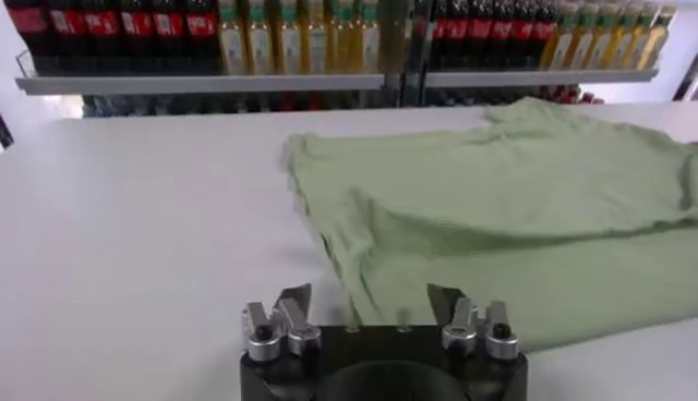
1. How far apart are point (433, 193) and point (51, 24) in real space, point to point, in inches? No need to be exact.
37 in.
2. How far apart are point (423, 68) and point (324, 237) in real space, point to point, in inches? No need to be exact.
29 in.
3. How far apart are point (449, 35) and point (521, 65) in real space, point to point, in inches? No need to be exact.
11 in.
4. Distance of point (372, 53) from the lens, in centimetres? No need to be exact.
97 cm.
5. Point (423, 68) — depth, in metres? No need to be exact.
0.91 m.
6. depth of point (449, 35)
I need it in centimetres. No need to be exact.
99 cm.
